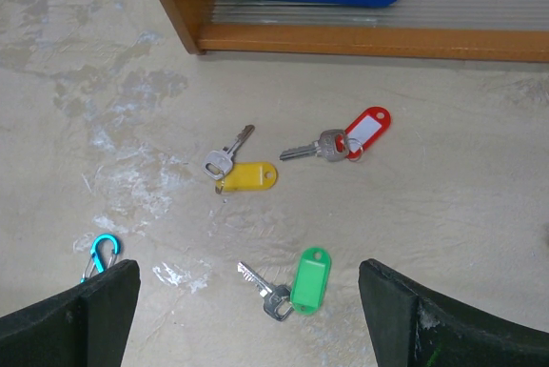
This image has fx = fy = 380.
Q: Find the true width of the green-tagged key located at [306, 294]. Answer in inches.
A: about 0.9 inches
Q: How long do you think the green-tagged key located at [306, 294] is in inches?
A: about 1.9 inches
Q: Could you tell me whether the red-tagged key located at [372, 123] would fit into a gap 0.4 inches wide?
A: no
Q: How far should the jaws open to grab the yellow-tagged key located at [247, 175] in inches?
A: about 0.8 inches
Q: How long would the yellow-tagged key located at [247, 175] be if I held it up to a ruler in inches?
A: about 1.6 inches
